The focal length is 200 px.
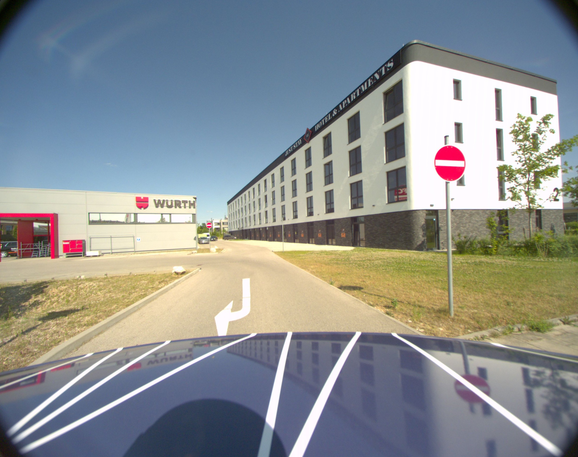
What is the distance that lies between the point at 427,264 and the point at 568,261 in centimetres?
492

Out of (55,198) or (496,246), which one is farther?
(55,198)

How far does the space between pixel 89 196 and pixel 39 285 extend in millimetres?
15895

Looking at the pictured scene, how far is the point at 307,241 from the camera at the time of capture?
27072mm

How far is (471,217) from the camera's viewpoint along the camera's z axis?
15.1 metres

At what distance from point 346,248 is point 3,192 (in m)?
31.8

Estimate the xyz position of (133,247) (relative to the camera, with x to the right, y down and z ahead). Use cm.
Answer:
(-1729, 186, 2243)

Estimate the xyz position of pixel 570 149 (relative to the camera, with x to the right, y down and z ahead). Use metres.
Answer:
(12.40, -3.57, 8.96)

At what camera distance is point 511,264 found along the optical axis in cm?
804

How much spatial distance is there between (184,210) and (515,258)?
2815 centimetres

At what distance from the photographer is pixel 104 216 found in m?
21.4

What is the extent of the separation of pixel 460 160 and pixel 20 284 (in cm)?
1669

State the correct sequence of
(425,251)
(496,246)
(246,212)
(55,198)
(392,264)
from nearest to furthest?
(392,264), (496,246), (425,251), (55,198), (246,212)

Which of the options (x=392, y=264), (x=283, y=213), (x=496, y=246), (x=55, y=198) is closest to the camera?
(x=392, y=264)

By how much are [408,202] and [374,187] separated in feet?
10.9

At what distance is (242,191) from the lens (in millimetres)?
59002

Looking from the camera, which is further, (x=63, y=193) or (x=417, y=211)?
(x=63, y=193)

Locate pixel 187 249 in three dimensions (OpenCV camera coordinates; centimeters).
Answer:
(-1259, 230, 2484)

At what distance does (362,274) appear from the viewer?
295 inches

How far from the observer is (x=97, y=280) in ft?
31.7

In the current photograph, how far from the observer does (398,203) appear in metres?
15.2

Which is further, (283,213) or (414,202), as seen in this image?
(283,213)

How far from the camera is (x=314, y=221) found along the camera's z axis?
83.3 ft
